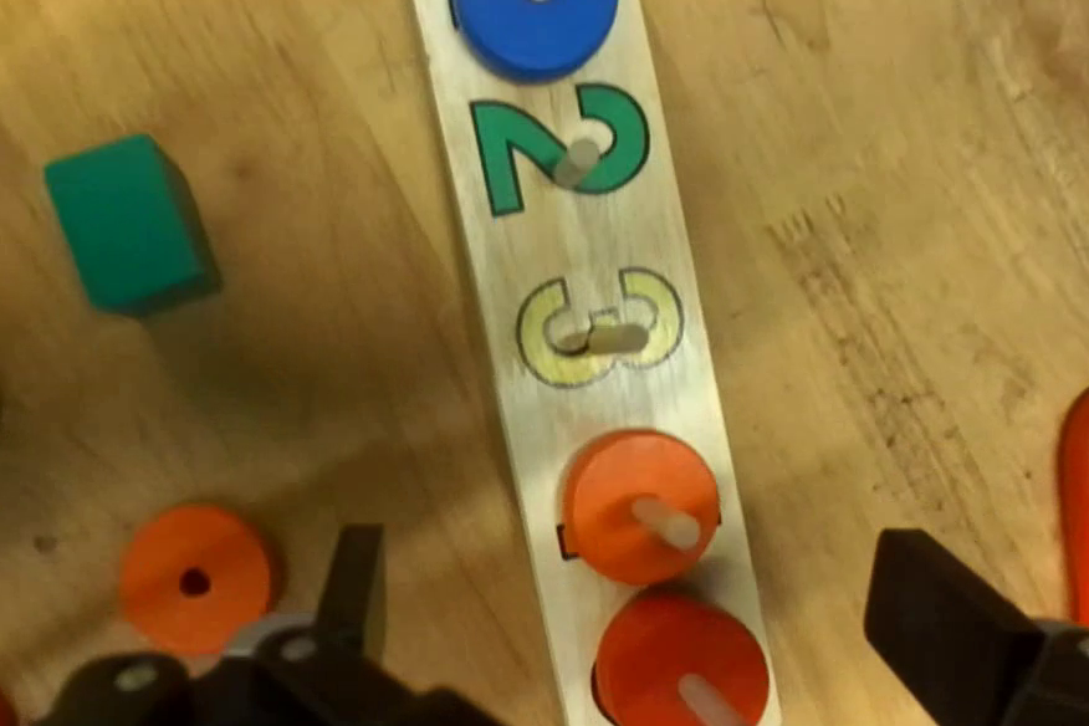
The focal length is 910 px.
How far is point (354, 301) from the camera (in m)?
0.228
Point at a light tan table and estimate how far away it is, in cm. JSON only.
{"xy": [357, 408], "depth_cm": 23.0}
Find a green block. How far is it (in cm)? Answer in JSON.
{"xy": [121, 223], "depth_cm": 19.0}
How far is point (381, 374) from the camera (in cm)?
23.0
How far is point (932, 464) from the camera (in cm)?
24.2
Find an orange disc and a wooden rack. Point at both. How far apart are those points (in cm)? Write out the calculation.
Orange disc: pixel (625, 514), depth ≈ 21.7 cm
Wooden rack: pixel (576, 250), depth ≈ 22.0 cm
Offset in the image plane ≈ 6.4 cm
Depth offset = 22.0 - 21.7 = 0.3 cm
Straight-line distance = sqrt(offset in the image plane^2 + depth offset^2) = sqrt(6.4^2 + 0.3^2) = 6.4 cm
